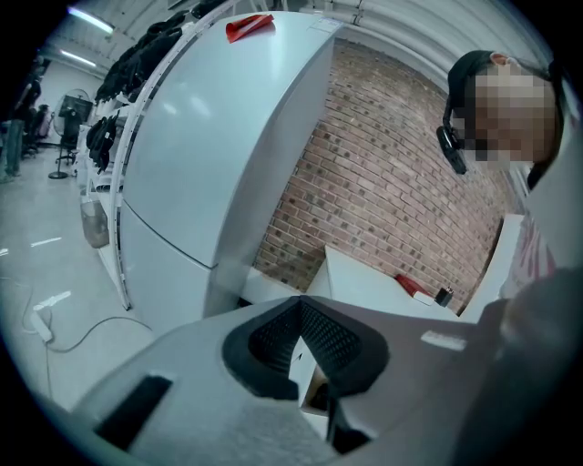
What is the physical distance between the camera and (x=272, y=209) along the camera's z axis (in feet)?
2.463

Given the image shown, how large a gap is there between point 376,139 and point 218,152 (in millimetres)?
940

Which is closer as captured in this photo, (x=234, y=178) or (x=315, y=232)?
(x=234, y=178)

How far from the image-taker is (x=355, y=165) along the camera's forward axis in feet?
2.554

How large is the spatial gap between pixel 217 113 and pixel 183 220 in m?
0.264

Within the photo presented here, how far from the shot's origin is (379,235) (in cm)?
82.2

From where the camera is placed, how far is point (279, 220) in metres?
0.891

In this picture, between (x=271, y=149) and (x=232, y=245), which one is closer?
(x=271, y=149)

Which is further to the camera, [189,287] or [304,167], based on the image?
[304,167]

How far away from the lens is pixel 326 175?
2.662ft

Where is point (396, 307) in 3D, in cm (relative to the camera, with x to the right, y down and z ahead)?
(40.3, 32.2, 43.6)

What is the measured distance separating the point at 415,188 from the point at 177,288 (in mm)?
1328

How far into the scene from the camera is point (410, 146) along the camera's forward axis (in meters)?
0.699

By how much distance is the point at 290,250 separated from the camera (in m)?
0.912

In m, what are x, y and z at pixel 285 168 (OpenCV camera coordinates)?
(-0.050, -0.264, 0.582)

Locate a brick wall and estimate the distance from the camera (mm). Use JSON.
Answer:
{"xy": [402, 182], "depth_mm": 751}

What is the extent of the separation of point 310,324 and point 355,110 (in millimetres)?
1136

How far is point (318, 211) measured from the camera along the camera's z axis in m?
0.851
